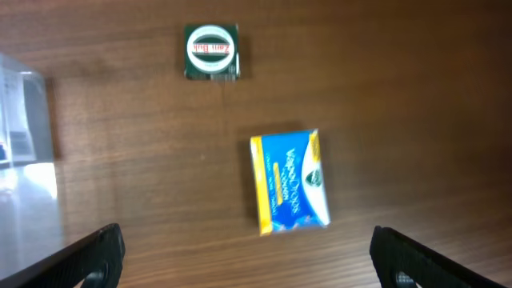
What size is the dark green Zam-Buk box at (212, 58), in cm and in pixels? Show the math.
True size ≈ 6.5 cm
Edge pixels: (212, 25), (212, 79)
Size in pixels = 79 - 25 = 54 px
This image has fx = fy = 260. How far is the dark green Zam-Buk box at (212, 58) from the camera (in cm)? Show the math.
Distance = focal length * true size / size in pixels = 260 * 6.5 / 54 = 31.3 cm
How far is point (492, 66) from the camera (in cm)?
36.1
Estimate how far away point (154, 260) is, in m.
0.32
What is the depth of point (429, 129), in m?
0.35
